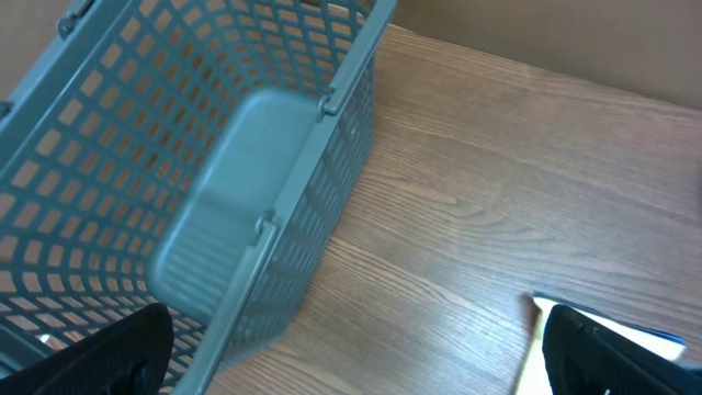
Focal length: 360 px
From where the camera sits, does the point at column 504, row 192 lie nearer than the point at column 609, row 343? (Y/N)
=> N
What distance separates the point at column 460, row 140 from the camera?
=> about 0.539 m
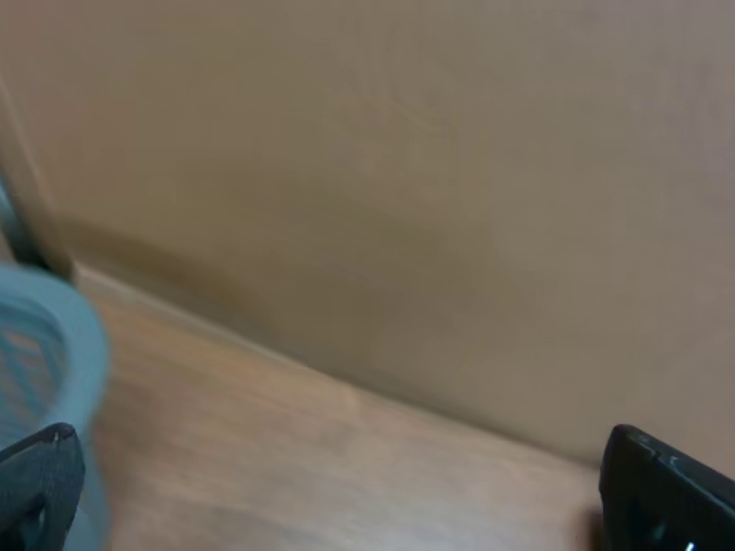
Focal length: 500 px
From where the camera sits, does the point at column 697, row 334 lie nearer than the point at column 640, row 81? (Y/N)
=> N
What distance separates the point at column 529, row 299 from the camera?
=> about 0.437 m
